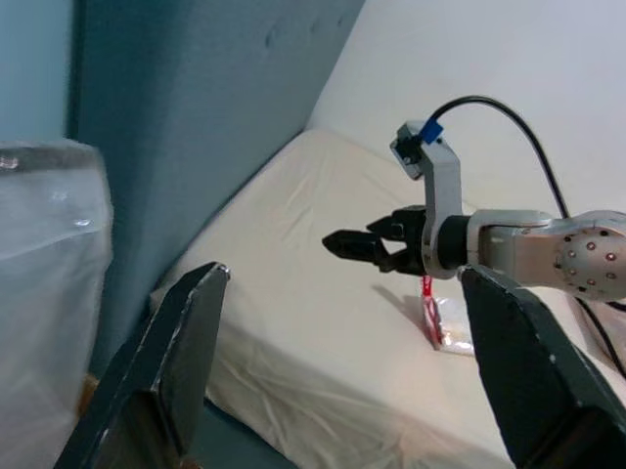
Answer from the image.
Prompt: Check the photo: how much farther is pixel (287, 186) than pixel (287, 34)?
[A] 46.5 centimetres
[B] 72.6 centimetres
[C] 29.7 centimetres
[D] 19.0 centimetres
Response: C

